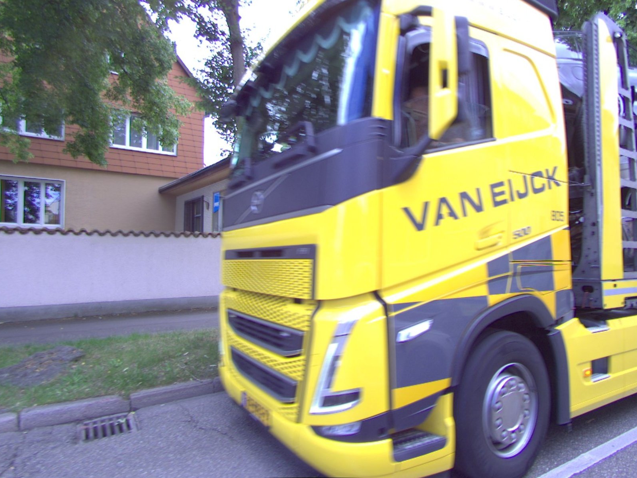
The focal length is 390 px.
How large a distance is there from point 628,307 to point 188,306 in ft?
26.7

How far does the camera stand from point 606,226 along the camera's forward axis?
361 cm

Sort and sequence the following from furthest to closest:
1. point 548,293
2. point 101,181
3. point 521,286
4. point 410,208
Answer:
point 101,181 > point 548,293 > point 521,286 > point 410,208

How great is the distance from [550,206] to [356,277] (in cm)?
163

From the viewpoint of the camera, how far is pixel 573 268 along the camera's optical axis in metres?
3.18

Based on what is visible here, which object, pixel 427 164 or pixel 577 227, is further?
pixel 577 227

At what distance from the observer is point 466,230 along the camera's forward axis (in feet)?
8.32

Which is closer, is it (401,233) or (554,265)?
(401,233)

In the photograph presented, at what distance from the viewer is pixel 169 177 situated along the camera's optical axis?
1781 cm

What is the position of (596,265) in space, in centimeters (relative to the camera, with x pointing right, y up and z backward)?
(259, -24, -365)

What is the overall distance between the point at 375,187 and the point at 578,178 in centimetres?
195

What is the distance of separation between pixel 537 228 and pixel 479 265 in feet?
2.37

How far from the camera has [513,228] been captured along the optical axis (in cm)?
277

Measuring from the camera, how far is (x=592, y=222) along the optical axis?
3.49 m

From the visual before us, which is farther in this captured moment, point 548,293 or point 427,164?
point 548,293

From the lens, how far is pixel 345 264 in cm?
282

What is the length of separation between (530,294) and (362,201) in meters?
1.36

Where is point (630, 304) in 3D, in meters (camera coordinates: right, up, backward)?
(3.27, -0.66, -4.13)

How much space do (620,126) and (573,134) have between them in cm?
75

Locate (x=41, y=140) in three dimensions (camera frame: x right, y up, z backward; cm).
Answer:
(-1079, 368, -1522)

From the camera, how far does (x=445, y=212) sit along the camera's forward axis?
2452 mm

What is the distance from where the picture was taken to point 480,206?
2578 millimetres

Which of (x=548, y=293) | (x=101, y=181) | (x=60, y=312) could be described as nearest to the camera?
(x=548, y=293)
